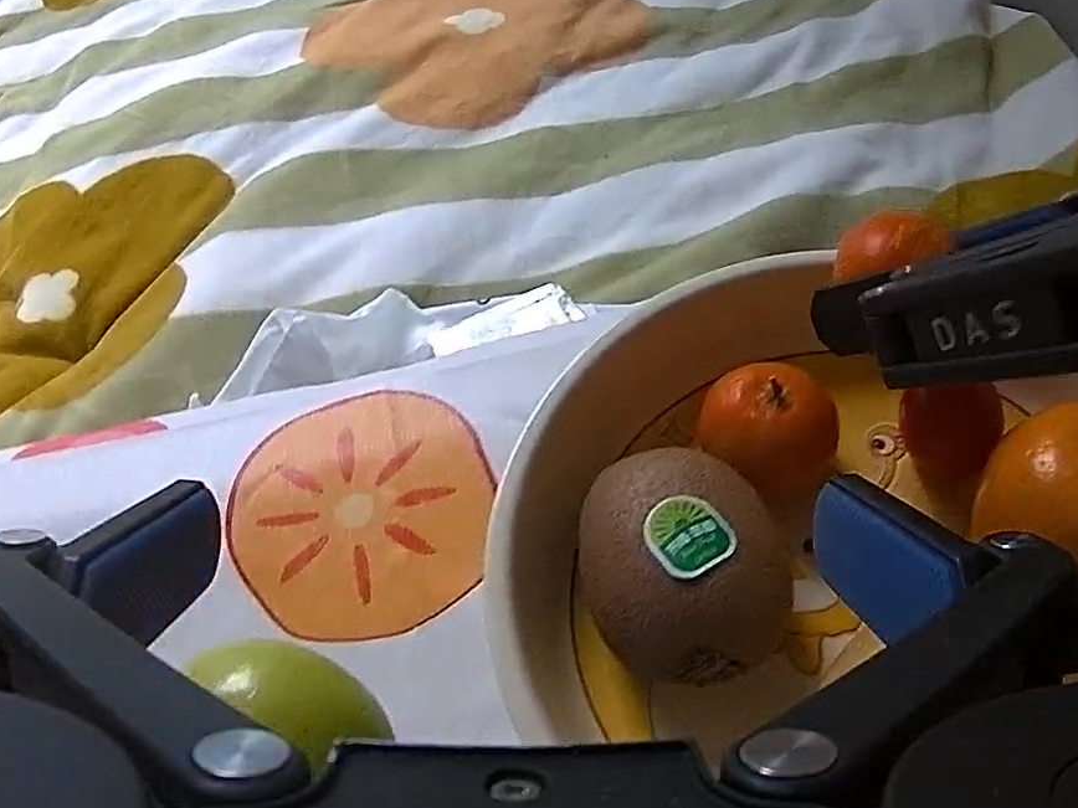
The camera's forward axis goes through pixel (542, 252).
<question>so where's the kiwi relative to the camera? x, y, z please, in inches, axes x forward, y right, z down.</question>
<answer>(7.8, 1.5, 2.5)</answer>
<question>Estimate the camera-relative 3D coordinates of the small mandarin. Units: inches. Axes: x forward, y right, z down.</question>
<answer>(9.2, 2.6, 1.5)</answer>
